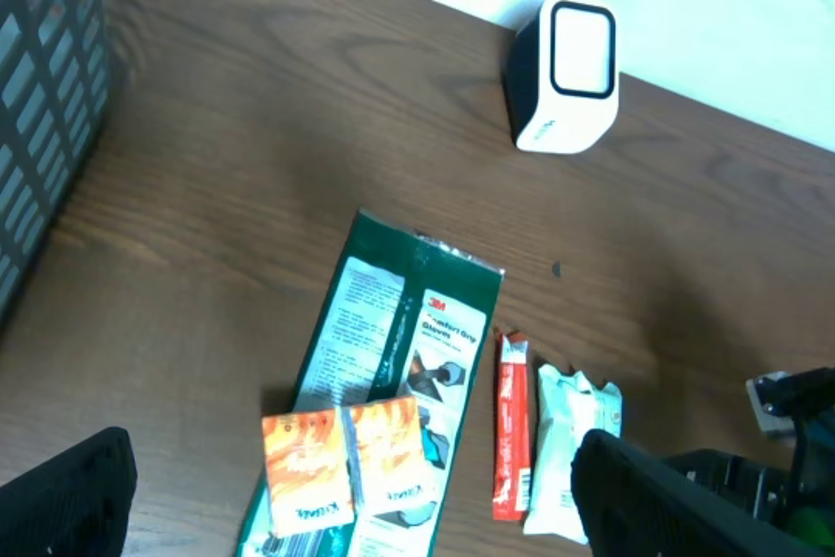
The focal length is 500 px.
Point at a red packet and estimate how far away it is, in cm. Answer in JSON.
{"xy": [512, 458], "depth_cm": 39.9}
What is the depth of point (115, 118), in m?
0.407
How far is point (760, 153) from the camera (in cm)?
60.3
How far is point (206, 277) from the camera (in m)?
0.389
